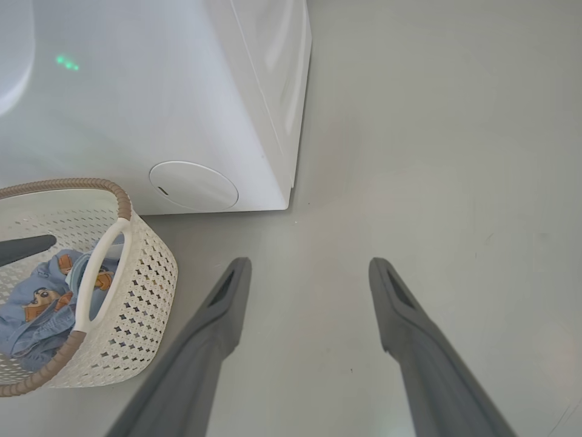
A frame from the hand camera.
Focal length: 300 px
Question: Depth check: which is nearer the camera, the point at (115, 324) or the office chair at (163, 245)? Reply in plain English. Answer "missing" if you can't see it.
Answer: missing

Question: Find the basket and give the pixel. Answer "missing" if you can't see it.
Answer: (142, 267)

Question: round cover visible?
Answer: yep

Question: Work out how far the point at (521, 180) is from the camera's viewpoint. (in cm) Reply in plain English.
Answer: I'd say 36.0 centimetres.

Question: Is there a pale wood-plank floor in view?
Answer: nope

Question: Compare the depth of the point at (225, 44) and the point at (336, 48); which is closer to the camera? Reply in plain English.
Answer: It's the point at (225, 44).

